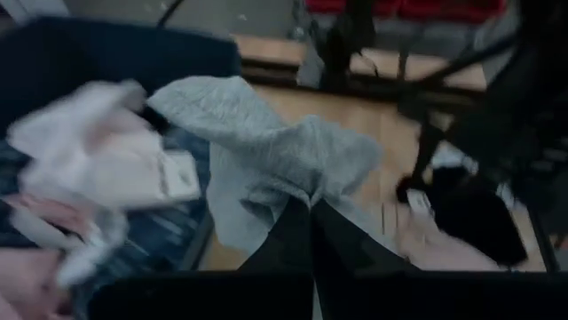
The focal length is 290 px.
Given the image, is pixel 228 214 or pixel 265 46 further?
pixel 265 46

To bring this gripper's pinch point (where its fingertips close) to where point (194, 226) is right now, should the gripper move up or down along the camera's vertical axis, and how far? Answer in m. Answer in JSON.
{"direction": "down", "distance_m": 0.029}

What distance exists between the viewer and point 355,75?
25.05 inches

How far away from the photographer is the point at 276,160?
11.1cm

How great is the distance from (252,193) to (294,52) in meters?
0.646

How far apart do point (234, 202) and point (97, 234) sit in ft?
0.501

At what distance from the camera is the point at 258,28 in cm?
219.3

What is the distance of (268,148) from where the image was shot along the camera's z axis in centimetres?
11.0

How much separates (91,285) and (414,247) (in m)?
0.395

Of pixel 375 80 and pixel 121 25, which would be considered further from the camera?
pixel 375 80

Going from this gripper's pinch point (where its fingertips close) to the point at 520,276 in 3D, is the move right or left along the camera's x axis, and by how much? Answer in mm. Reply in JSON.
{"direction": "right", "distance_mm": 19}

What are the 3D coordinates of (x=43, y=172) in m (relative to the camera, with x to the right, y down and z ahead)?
(-0.204, 0.008, 0.239)

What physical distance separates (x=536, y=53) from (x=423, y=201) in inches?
10.36

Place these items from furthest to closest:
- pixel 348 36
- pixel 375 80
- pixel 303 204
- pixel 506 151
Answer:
1. pixel 375 80
2. pixel 348 36
3. pixel 506 151
4. pixel 303 204

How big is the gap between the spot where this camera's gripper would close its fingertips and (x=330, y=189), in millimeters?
11

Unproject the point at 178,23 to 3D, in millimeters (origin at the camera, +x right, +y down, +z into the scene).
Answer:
(-845, -1093, 2241)

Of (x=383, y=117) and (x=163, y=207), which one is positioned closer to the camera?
(x=163, y=207)

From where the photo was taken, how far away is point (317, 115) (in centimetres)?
59.4

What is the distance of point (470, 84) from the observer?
2.049 ft

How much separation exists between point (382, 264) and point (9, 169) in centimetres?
37.9

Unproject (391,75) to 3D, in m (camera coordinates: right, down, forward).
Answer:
(0.234, -0.195, 0.636)

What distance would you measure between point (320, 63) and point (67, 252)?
0.576 metres

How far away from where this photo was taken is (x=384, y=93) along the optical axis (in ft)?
1.988

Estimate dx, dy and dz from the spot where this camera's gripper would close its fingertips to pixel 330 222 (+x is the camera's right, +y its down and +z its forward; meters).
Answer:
(0.003, -0.002, -0.026)

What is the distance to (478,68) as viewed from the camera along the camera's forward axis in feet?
2.175

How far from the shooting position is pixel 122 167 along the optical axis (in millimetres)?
246

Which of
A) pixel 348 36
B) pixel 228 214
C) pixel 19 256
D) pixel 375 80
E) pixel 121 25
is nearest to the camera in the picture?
pixel 228 214
